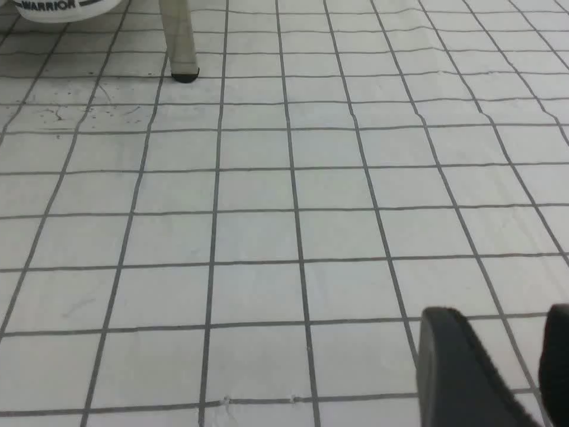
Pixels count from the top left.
Operator: How far does the camera sit from the point located at (253, 225) (centimeters)?
Robot: 30.7 cm
Operator: Is the surface at (6, 227) out past 20 cm from the camera? (yes/no)
Robot: yes
Operator: If you measured straight from the point located at (253, 225) to the surface at (6, 227) with a ruler, what would you get (centimeters)?
Robot: 13.7 cm
Operator: distance from camera to the surface at (237, 80) (centimeters)?
Robot: 42.2 cm
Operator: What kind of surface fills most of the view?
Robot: A white surface with a dark grid
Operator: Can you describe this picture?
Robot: A white surface marked with dark grid lines stretches away from dark gripper fingers at the lower right, with a pale leg and part of a round white item with lettering at the top left.
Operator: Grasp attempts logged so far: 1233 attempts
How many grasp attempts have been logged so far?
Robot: 1233 attempts
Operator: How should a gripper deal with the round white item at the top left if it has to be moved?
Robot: Approach it slowly, grip it securely by its rim or side, and keep it level in case it holds something.
